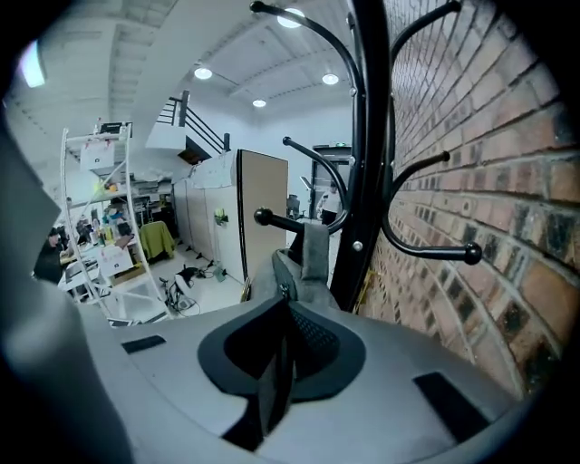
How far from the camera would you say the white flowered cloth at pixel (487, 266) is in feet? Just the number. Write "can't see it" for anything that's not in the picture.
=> can't see it
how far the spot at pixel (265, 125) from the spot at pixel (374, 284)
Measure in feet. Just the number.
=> 18.4
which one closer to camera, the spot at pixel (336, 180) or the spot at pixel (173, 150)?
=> spot at pixel (336, 180)
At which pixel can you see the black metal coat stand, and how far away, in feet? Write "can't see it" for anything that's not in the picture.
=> (362, 137), 0.4 ft
